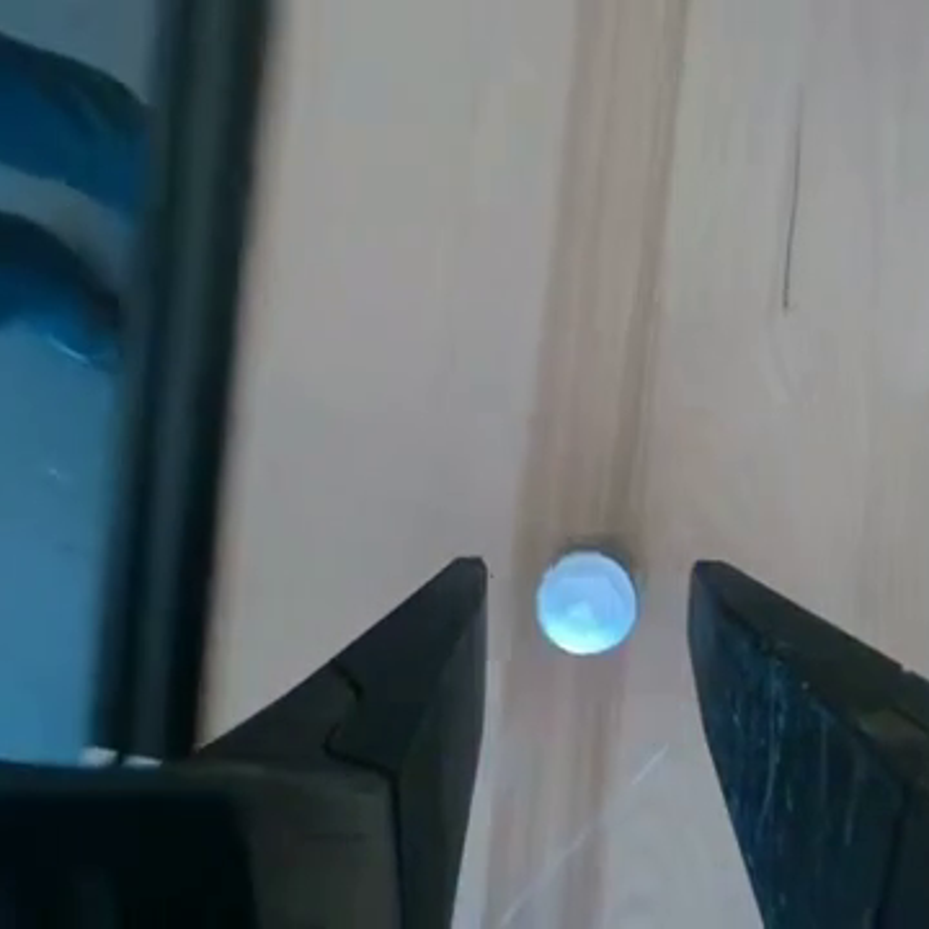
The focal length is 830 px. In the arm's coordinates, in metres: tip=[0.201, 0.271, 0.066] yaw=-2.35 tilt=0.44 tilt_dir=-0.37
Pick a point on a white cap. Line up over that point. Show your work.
White cap: at (589, 592)
Going straight down, the gripper lands at: (610, 574)
Gap right in the picture ≈ -0.004 m
Gap up in the picture ≈ -0.003 m
Picture right, in the arm's axes = (cos(yaw), sin(yaw)) = (cos(-2.35), sin(-2.35)) = (-0.703, -0.711)
Picture up, in the arm's axes = (-sin(yaw), cos(yaw)) = (0.711, -0.703)
Move = gap right × picture right + gap up × picture up = -0.004 × (-0.703, -0.711) + (-0.003) × (0.711, -0.703) = (0.001, 0.005) m
Target = tip + move = (0.201, 0.271) + (0.001, 0.005) = (0.202, 0.276) m
Distance to move = √(0.001² + 0.005²) = 0.005 m
Already lined up (within 0.02 m)? 0.005 < 0.02, so yes
